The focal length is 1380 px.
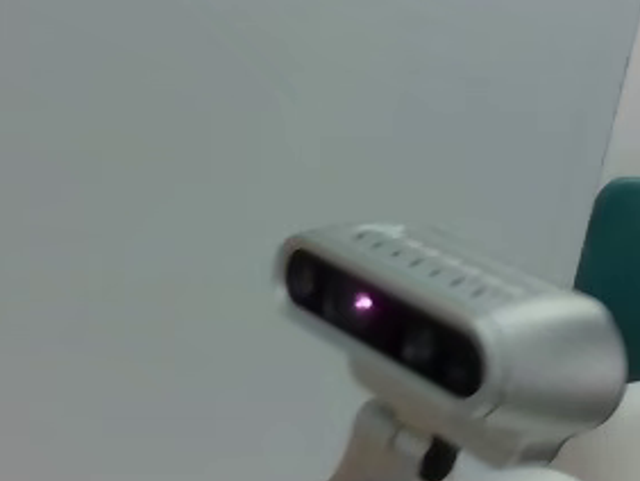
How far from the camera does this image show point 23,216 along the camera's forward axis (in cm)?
80.5

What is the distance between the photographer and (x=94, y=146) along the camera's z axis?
79.4 cm

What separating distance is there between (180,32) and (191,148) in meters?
0.066

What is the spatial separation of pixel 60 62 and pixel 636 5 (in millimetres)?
317

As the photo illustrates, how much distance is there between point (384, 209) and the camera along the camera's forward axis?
778 mm

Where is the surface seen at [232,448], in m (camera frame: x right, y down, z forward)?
(-0.051, 0.121, 0.805)

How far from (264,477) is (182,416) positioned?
59 millimetres

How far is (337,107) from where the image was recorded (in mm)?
774

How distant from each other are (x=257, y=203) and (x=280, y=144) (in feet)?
0.119

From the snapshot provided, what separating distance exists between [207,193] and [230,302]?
0.064 metres

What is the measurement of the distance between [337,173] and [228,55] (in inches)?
3.57

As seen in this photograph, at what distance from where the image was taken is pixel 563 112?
0.760 m

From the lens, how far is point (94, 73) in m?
0.789

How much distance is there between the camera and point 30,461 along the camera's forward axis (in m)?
0.823

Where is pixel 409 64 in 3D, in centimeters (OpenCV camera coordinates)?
(4.9, -9.6, 76.7)

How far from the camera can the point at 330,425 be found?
0.796m

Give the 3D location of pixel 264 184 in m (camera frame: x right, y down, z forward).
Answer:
(-0.031, -0.032, 0.784)

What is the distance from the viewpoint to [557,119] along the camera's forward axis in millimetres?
761
